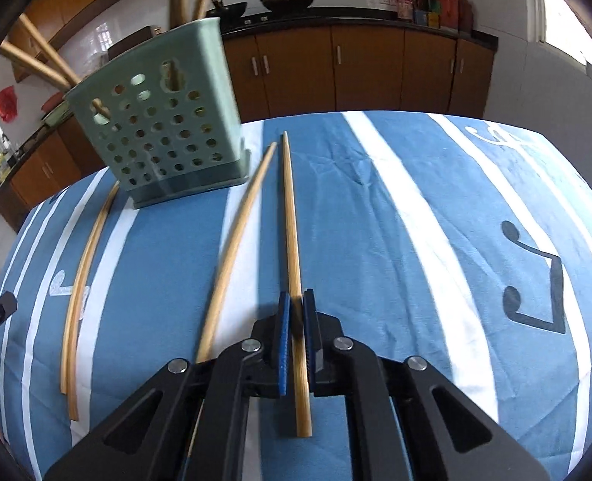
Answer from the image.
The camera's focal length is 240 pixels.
Along the viewing direction, how far away is point (x=174, y=353) (centimeters)? Reply in plain English.
It's roughly 11.9 centimeters from the lens.

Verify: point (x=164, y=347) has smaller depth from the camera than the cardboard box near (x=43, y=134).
I don't see the cardboard box anywhere in the frame.

How far does the camera sit from the green holder near (x=162, y=141) (centimeters)? Reply in plain English.
Estimated at 16.0 centimeters.

I'm wondering how far point (x=253, y=127) is from point (x=203, y=238). Measure in centimeters. Reply in plain English.
Looks like 17.5 centimeters.

